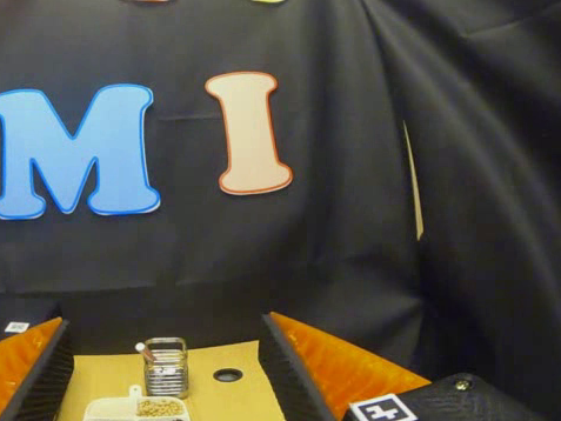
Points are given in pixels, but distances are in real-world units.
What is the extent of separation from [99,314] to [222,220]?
329 millimetres

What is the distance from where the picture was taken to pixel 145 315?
69.0 cm

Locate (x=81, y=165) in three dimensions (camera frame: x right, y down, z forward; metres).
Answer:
(-0.370, -0.093, 0.625)

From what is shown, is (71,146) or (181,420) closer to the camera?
(181,420)

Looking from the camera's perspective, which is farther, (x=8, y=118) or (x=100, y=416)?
(x=8, y=118)

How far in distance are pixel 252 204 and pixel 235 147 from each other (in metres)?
0.135

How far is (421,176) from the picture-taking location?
2.869ft

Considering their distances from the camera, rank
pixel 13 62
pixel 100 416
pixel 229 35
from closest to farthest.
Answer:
pixel 100 416, pixel 13 62, pixel 229 35

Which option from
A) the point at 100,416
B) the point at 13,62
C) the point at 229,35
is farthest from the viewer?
the point at 229,35

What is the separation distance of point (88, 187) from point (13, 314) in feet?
1.032

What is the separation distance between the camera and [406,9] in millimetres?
802

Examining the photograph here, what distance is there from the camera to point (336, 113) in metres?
0.839

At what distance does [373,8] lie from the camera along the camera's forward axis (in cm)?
86.1

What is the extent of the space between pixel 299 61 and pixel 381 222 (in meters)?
0.460

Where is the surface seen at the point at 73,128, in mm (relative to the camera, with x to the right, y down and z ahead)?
(-388, -175, 616)

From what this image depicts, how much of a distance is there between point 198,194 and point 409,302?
0.608 metres

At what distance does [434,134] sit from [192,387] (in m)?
0.774

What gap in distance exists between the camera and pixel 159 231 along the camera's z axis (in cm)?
69.6

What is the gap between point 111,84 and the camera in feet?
2.108

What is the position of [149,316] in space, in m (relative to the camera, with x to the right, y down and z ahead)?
(-0.246, 0.249, 0.694)

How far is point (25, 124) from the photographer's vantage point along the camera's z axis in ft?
1.887

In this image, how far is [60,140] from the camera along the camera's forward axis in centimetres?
60.6

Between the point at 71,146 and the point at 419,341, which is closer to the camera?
the point at 71,146
